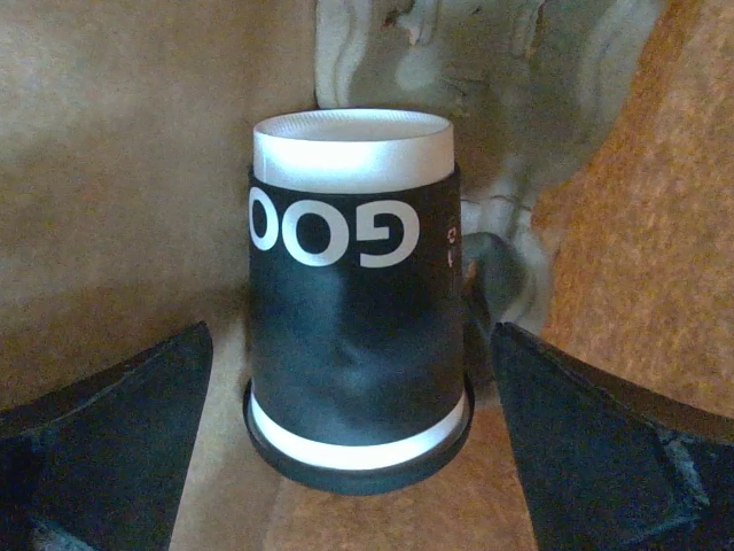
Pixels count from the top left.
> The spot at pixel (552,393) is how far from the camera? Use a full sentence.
As far as I can tell, the spot at pixel (552,393) is 105 mm from the camera.
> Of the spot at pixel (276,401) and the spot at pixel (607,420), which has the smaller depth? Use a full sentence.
Looking at the spot at pixel (276,401) and the spot at pixel (607,420), the camera sits closer to the spot at pixel (607,420).
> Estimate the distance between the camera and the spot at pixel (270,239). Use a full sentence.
The scene depth at the spot at pixel (270,239) is 131 mm.
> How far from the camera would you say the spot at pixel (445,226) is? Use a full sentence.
The z-distance from the camera to the spot at pixel (445,226) is 135 mm.
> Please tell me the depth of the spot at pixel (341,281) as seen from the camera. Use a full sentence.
The distance between the lens and the spot at pixel (341,281) is 127 mm.
